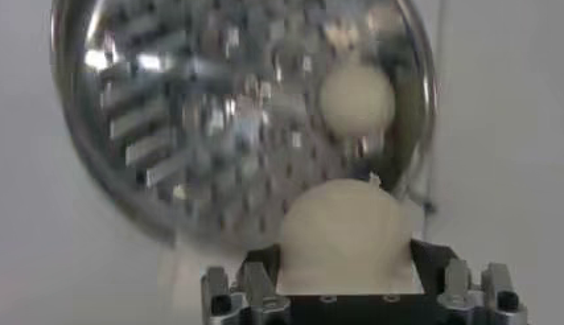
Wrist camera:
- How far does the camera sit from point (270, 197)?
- Approximately 14.9 inches.
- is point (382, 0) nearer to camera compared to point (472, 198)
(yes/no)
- Yes
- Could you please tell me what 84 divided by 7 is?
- 84 divided by 7 is 12.
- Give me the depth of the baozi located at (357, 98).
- Close to 15.6 inches.
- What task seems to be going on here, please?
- The gripper seems to be moving a pale, round bun-like item to or from the metal pan.
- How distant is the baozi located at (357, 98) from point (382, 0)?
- Around 3.9 inches, point to point.
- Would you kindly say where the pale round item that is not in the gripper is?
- It is in the shiny round metal pan, towards its right side.
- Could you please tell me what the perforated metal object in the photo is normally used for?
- Steaming or draining food
